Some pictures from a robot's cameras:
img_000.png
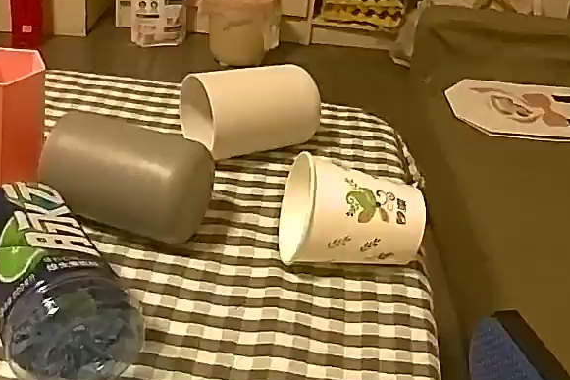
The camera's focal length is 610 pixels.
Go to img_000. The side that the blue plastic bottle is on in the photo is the left.
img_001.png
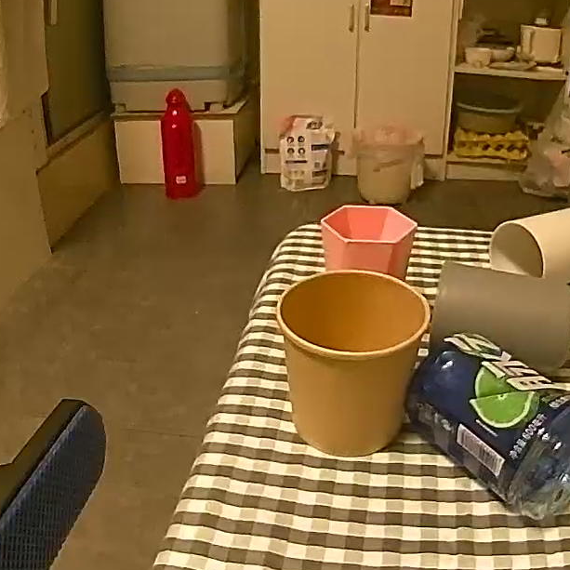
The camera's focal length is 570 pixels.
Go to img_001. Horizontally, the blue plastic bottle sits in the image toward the right.
